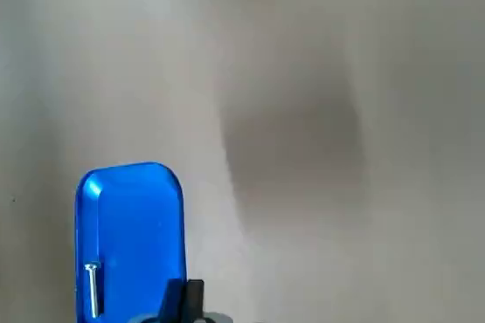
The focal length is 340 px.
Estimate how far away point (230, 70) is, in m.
0.267
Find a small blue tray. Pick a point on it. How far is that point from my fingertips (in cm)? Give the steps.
Where the fingertips would meet: at (187, 293), depth ≈ 15.6 cm
Small blue tray: at (128, 206), depth ≈ 17.3 cm
Ahead = object depth − fingertip depth = 17.3 − 15.6 = 1.7 cm
Right of the fingertips ≈ -3.1 cm
Down from the fingertips ≈ -3.9 cm
Distance = √(ahead² + right² + down²) = √(1.7² + (-3.1)² + (-3.9)²) = 5.3 cm
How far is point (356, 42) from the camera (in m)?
0.225
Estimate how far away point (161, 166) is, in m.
0.173
